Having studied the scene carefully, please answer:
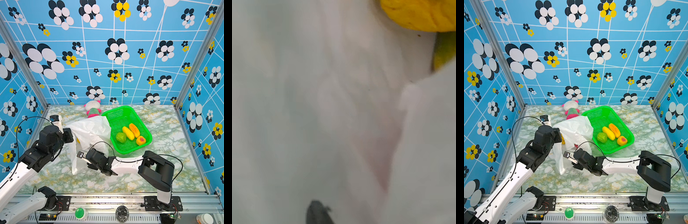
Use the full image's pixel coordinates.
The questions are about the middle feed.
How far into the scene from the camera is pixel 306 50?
181 mm

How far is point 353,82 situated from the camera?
201 mm

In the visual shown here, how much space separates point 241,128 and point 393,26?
137 mm

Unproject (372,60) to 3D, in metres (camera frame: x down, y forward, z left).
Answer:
(-0.034, 0.214, -0.018)

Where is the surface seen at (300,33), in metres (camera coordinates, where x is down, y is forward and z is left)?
(-0.045, 0.179, 0.026)

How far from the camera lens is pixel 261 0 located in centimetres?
16.4

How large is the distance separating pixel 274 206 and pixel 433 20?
140mm

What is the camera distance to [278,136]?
0.16 meters

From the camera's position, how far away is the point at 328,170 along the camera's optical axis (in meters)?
0.18

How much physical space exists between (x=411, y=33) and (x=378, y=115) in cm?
7.1

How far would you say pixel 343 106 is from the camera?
0.638ft

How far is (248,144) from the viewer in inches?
5.99

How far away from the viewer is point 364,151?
20.1 centimetres

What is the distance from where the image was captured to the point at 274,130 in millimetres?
162

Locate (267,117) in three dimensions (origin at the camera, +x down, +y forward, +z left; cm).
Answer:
(0.3, 16.1, 4.1)

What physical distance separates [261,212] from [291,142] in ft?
0.12

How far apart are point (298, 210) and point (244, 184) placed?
33 mm

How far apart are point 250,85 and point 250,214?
0.06m
